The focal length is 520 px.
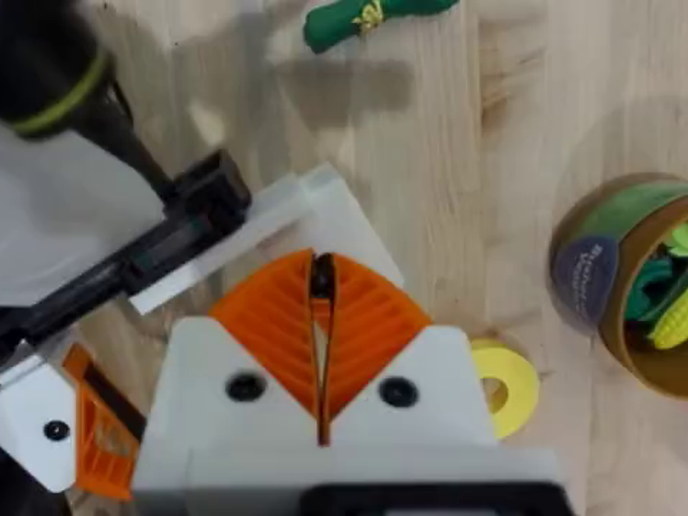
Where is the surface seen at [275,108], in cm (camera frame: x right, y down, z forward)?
(-4.6, -10.2, 35.3)

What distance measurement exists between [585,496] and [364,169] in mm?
374

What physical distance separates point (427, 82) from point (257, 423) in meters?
0.298

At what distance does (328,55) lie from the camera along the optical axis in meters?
0.348

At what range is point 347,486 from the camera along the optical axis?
4.05 inches

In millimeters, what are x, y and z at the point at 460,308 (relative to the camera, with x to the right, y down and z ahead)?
(92, 40, 423)

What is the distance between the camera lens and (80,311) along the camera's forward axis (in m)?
0.190

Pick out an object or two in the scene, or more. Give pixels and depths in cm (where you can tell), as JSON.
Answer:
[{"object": "holder", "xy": [270, 215], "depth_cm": 18.0}, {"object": "bucket", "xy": [658, 287], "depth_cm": 38.7}, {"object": "green vegetable", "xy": [379, 17]}]

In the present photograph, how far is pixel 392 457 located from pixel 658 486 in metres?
0.518

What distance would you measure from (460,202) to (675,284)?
153mm

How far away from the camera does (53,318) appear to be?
0.184 meters

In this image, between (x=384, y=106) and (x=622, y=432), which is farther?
(x=622, y=432)

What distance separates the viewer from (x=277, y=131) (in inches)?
14.09

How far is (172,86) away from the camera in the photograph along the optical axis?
1.109 feet

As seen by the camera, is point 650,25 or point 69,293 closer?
point 69,293

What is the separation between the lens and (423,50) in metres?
0.357

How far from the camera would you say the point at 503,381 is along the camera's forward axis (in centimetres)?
43.2

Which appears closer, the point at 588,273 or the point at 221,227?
the point at 221,227
